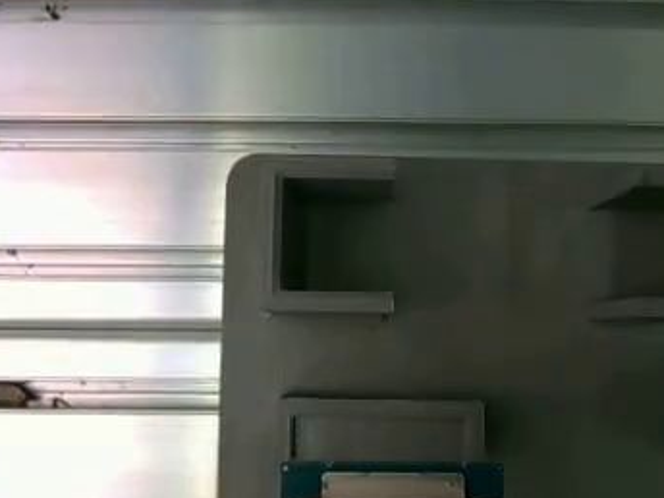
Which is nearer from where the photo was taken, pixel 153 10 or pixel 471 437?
pixel 471 437

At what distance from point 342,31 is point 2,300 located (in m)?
0.132

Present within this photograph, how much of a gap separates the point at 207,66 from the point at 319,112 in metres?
0.037

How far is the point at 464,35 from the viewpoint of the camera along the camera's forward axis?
0.239 m

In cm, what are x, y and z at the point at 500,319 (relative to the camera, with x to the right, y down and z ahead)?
(5.0, 2.1, 22.4)

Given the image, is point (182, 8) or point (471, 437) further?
point (182, 8)

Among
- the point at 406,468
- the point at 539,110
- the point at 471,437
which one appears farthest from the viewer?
the point at 539,110

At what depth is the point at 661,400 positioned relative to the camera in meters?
0.222

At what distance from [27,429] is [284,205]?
0.108 metres

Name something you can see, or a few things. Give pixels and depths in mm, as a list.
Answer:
- grey tray (543, 379): 223 mm

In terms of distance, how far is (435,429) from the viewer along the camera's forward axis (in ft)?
0.693

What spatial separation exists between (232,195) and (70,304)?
0.195ft

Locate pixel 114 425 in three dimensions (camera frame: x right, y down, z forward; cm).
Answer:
(-6.5, 5.3, 22.9)

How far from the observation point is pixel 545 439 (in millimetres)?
221

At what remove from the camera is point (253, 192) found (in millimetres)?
229

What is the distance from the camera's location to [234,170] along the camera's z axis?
0.230 m

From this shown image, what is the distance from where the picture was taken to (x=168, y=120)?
237 millimetres

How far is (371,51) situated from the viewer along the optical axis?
239 millimetres
